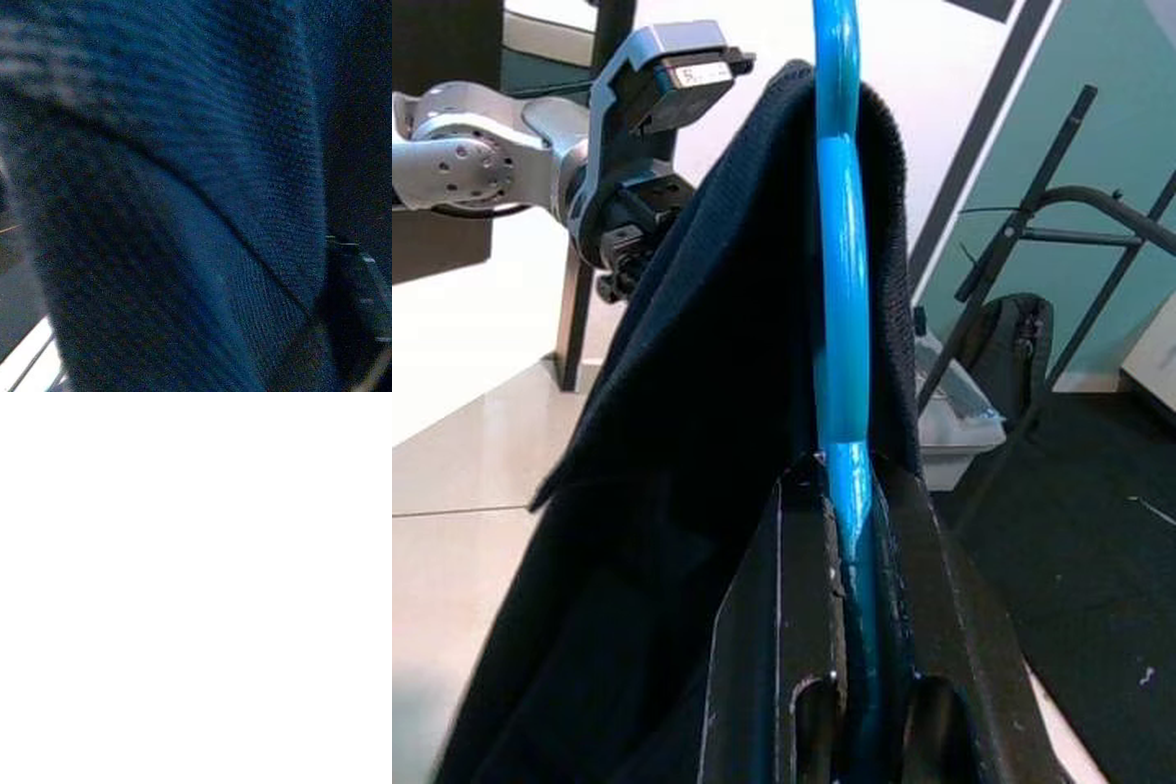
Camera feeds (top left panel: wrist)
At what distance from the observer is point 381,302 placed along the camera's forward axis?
0.067m

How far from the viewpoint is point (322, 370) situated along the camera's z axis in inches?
2.86

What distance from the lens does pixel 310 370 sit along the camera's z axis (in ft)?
0.247

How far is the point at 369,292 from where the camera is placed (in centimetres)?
6.9

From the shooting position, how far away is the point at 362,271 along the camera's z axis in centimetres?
7.2
